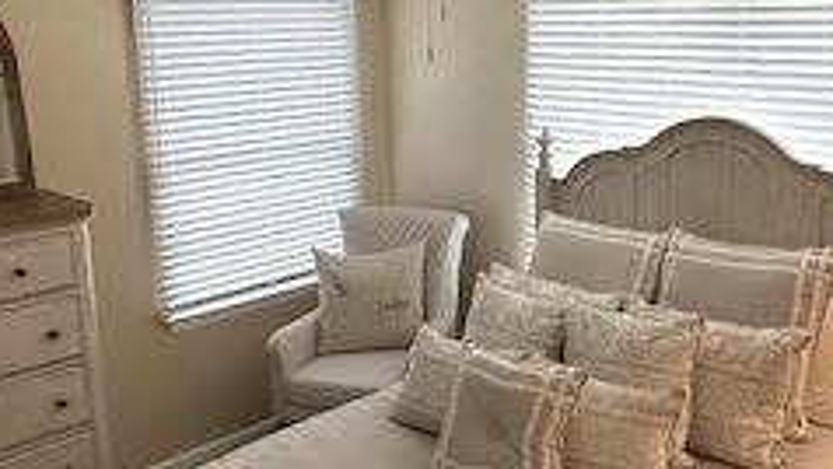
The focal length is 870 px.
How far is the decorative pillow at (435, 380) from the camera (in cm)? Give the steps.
Edge pixels: (444, 333), (410, 430)
Physical size ≈ 29.8 cm
Size in pixels = √((444 - 410)² + (430 - 333)²) = 103 px
Distance from the camera = focal length · physical size / size in pixels = 870 · 29.8 / 103 = 251.7 cm
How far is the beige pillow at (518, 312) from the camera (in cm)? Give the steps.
Edge pixels: (468, 309), (563, 335)
Physical size ≈ 30.2 cm
Size in pixels = √((563 - 468)² + (335 - 309)²) = 98 px
Distance from the camera = focal length · physical size / size in pixels = 870 · 30.2 / 98 = 268.1 cm
